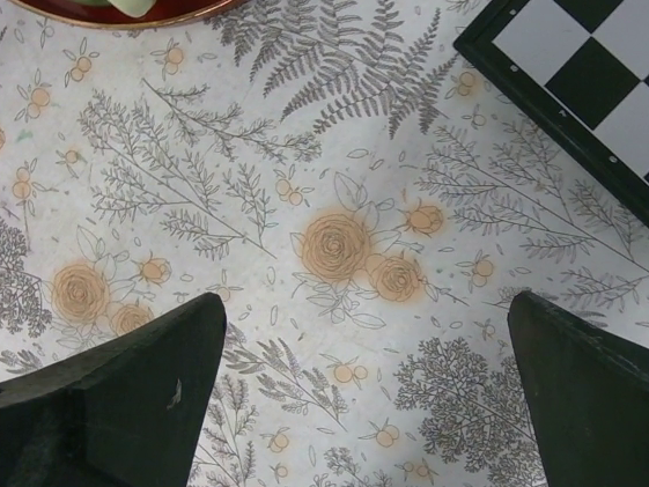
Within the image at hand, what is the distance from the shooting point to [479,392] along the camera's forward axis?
0.292 metres

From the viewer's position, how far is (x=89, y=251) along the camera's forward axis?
0.336 metres

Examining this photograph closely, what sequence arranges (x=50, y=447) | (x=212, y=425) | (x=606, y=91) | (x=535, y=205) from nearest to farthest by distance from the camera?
(x=50, y=447), (x=606, y=91), (x=535, y=205), (x=212, y=425)

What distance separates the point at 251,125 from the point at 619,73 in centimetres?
20.7

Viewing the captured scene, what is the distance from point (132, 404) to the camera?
96mm

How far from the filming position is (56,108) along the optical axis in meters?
0.334

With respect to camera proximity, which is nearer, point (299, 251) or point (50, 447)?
point (50, 447)

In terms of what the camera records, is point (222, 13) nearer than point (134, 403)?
No

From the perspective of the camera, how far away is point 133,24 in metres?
0.293

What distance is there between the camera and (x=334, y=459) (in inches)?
12.32

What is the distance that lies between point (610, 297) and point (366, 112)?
17.8cm

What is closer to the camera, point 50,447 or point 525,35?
point 50,447

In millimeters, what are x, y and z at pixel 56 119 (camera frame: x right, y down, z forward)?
(-171, -79, 334)

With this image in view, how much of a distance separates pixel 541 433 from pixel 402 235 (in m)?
0.184

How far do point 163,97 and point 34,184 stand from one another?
10.5 centimetres

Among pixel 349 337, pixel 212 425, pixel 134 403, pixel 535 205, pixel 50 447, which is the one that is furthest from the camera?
pixel 212 425

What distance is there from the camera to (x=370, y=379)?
305 millimetres

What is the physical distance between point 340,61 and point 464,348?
185 millimetres

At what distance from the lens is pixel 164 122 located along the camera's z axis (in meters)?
0.319

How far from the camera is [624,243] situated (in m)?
0.269

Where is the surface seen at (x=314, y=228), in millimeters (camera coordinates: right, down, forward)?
(-6, -9, 305)

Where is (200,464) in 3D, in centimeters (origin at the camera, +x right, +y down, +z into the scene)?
(-7.9, 14.3, 33.1)

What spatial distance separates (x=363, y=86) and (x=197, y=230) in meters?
0.135
